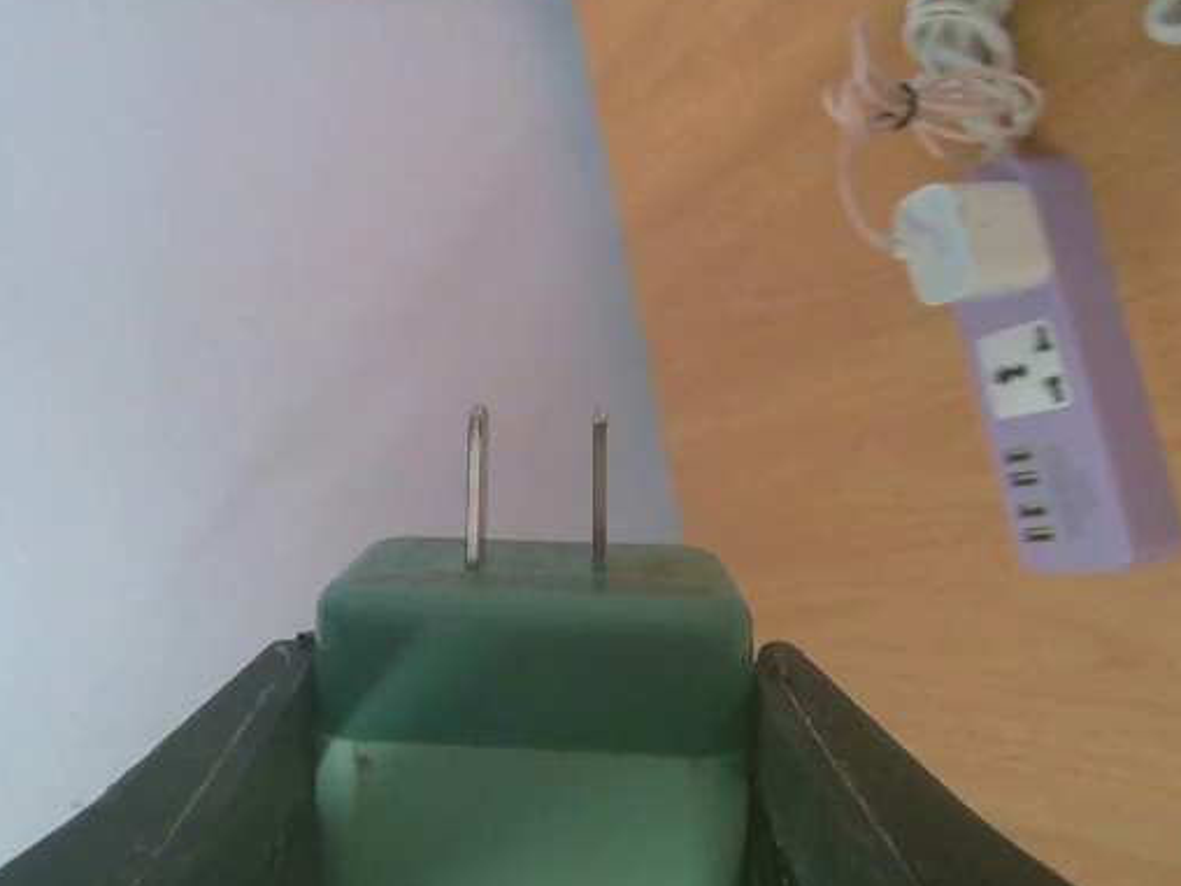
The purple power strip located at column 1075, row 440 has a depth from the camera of 33.5 cm.
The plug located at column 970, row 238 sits 32.2 cm from the camera.
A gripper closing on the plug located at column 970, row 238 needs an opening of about 5.2 cm.
